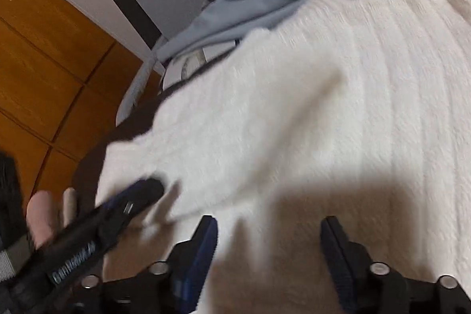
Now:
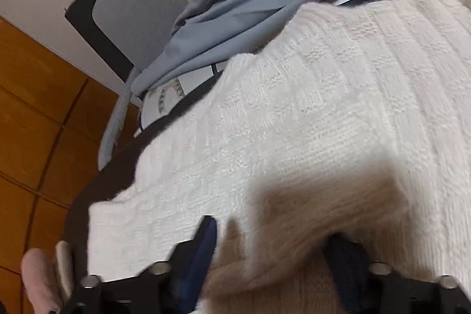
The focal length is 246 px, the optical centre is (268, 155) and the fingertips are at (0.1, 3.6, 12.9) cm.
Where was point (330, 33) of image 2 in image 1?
[330, 17]
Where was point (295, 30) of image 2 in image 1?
[304, 13]
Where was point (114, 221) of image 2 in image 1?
[128, 158]
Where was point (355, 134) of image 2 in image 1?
[335, 93]
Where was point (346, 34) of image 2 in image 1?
[343, 19]
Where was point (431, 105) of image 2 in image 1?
[397, 75]
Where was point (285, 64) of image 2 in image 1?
[292, 39]
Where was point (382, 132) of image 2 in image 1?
[357, 94]
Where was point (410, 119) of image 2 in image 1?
[378, 85]
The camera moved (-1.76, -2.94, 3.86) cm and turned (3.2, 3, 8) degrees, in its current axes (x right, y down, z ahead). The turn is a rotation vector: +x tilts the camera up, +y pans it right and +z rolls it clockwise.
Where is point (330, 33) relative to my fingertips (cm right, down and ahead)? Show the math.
Match in image 1: (330, 17)
Lens distortion: noticeable, but triangulation still works here
Corrected for the turn = (330, 17) rotated by (-3.2, -3, -8) degrees = (297, 30)
Disparity in x = 297 - 330 = -33 px
Pixels from centre = 297 - 268 = 29 px
Depth = (focal length · move right - pixels from centre · move ahead) / disparity = (246 · (-1.76) - 29 · 3.86) / (-33) = (-432.96 - 111.94) / (-33) = -544.9 / (-33) = 16.5 cm
Right of the camera ≈ 4.7 cm
Down from the camera ≈ -9.2 cm
From the fingertips = (right, down, depth) - fingertips = (4.7, -9.2, 16.5) - (0.1, 3.6, 12.9) = (4.6, -12.8, 3.6) cm
Between the fingers? no
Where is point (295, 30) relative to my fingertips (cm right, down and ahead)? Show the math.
Match in image 1: (304, 13)
Lens distortion: noticeable, but triangulation still works here
Corrected for the turn = (304, 13) rotated by (-3.2, -3, -8) degrees = (272, 29)
Disparity in x = 272 - 295 = -23 px
Pixels from centre = 272 - 268 = 4 px
Depth = (focal length · move right - pixels from centre · move ahead) / disparity = (246 · (-1.76) - 4 · 3.86) / (-23) = (-432.96 - 15.44) / (-23) = -448.4 / (-23) = 19.5 cm
Right of the camera ≈ 2.4 cm
Down from the camera ≈ -11.0 cm
From the fingertips = (right, down, depth) - fingertips = (2.4, -11.0, 19.5) - (0.1, 3.6, 12.9) = (2.3, -14.6, 6.6) cm
Between the fingers? no
